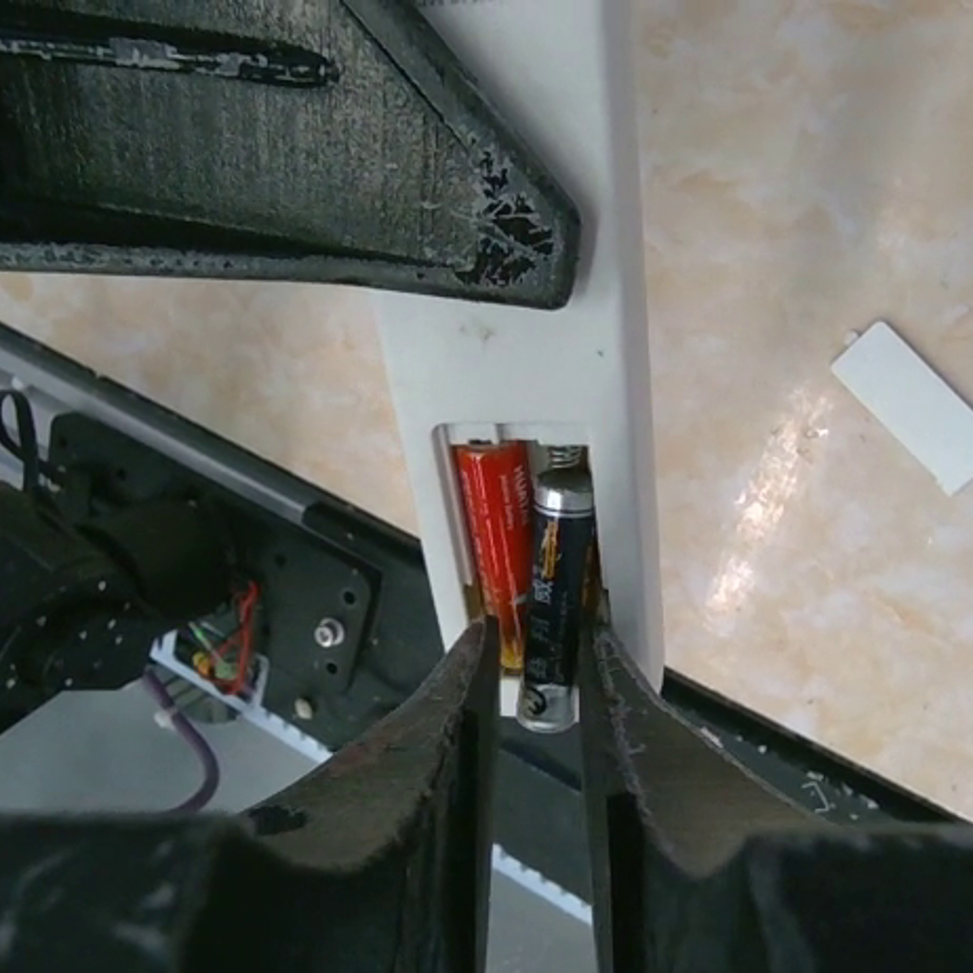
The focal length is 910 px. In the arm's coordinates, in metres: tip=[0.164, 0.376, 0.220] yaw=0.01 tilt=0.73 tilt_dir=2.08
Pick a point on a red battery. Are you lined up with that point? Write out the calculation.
Red battery: pixel (493, 462)
Where the gripper would land if lowered vertically: (540, 637)
Error right in the picture ≈ -0.002 m
Error up in the picture ≈ 0.031 m
Picture right, in the arm's axes = (cos(yaw), sin(yaw)) = (cos(0.01), sin(0.01)) = (1.000, 0.010)
Picture up, in the arm's axes = (-sin(yaw), cos(yaw)) = (-0.010, 1.000)
Move = error right * picture right + error up * picture up = -0.002 * (1.000, 0.010) + 0.031 * (-0.010, 1.000) = (-0.002, 0.031) m
Target = tip + move = (0.164, 0.376) + (-0.002, 0.031) = (0.162, 0.407) m
Length of the move = sqrt((-0.002)^2 + 0.031^2) = 0.031 m
Lined up (within 0.02 m)? 0.031 >= 0.02, so no
